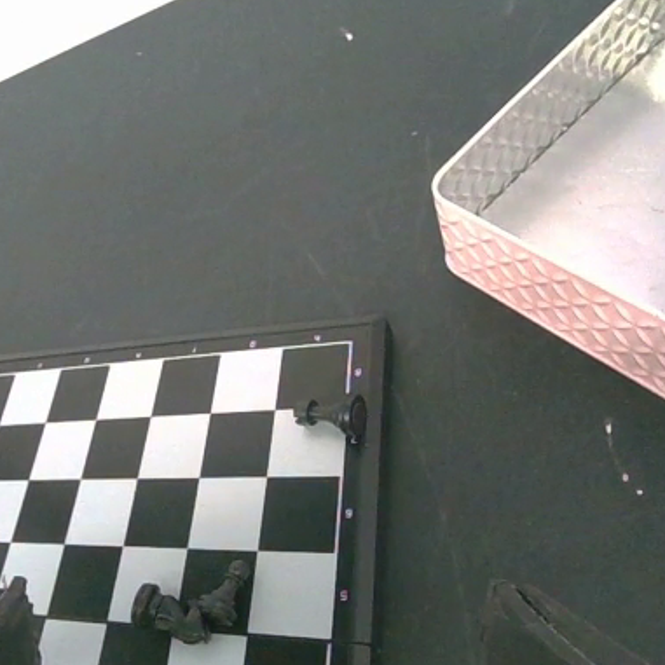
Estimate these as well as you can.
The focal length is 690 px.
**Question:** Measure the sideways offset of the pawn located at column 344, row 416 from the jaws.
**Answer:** Right 3.6 cm

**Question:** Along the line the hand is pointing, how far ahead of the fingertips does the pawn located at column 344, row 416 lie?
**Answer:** 16.8 cm

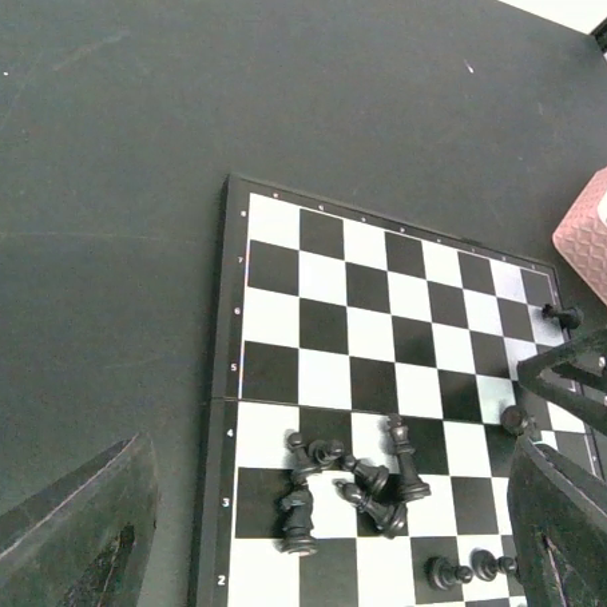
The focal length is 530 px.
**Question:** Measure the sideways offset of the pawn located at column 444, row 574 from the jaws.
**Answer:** Right 5.6 cm

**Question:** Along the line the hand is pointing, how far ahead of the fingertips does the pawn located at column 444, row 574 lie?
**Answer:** 10.7 cm

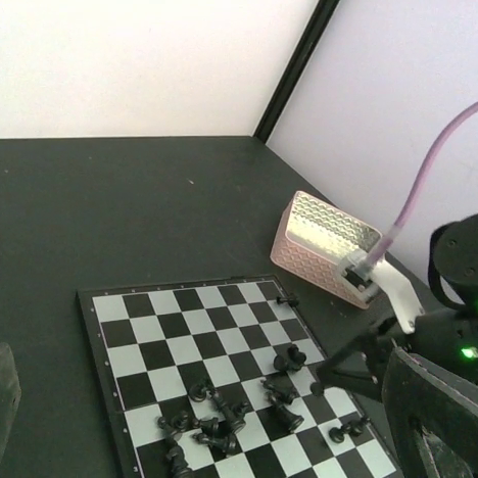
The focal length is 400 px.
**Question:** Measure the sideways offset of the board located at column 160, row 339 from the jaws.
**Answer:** Left 4.5 cm

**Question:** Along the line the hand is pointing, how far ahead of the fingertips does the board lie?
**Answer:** 26.0 cm

